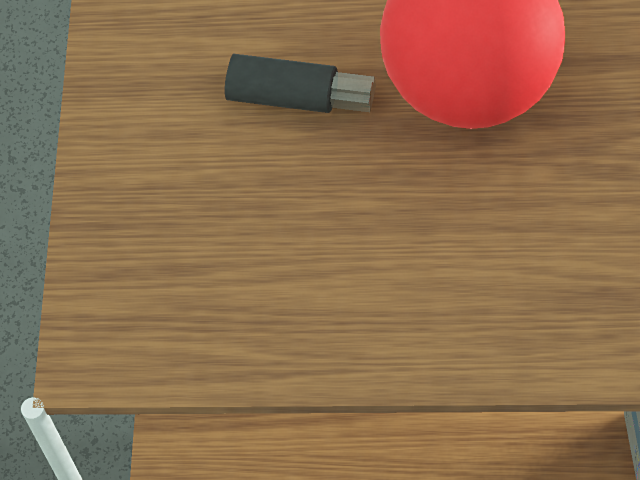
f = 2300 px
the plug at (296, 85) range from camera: 85.2 centimetres
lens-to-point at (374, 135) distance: 85.5 centimetres
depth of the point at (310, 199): 84.5 centimetres
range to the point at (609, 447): 99.2 centimetres
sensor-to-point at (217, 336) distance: 82.4 centimetres
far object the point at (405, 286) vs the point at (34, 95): The point at (34, 95)
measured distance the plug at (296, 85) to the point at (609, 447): 24.3 centimetres
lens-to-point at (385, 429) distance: 100.6 centimetres
